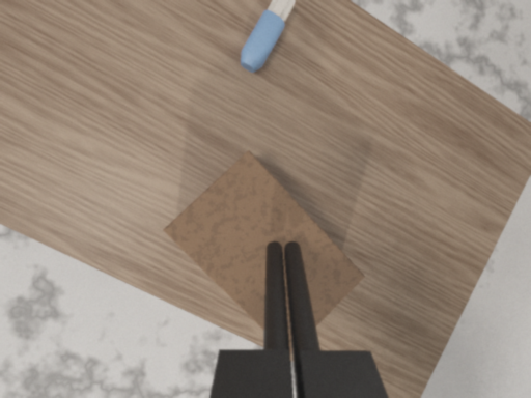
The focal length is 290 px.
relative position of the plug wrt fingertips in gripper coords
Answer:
left 9 mm, up 104 mm, forward 66 mm
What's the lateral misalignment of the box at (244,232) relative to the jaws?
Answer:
left 19 mm
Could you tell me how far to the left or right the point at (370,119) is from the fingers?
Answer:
right 59 mm
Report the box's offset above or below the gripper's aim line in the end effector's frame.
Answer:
up 6 mm
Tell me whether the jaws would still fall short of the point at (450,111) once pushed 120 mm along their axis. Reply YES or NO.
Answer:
NO
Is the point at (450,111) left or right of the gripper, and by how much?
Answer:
right 117 mm
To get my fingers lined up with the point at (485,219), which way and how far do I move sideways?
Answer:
right 145 mm
